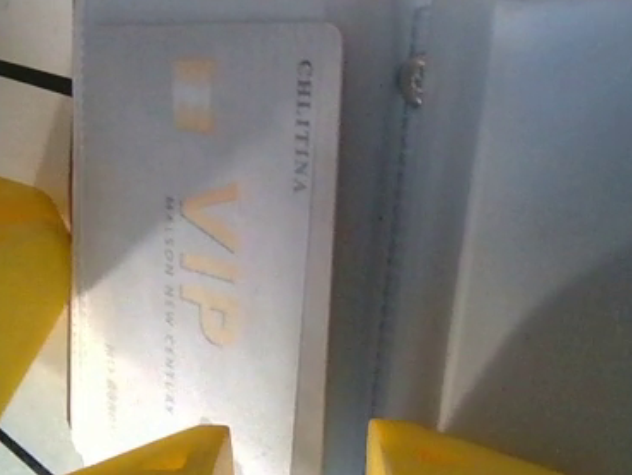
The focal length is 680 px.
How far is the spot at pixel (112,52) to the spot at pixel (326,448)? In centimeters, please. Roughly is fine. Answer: 7 centimeters
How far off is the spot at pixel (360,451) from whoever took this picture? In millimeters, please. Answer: 105 millimeters
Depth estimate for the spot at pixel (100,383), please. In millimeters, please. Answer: 130 millimeters
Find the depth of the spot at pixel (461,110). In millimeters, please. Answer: 89 millimeters
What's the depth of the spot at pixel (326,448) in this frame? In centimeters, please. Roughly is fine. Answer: 10 centimeters
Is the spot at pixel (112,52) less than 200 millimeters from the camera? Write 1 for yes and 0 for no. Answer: 1
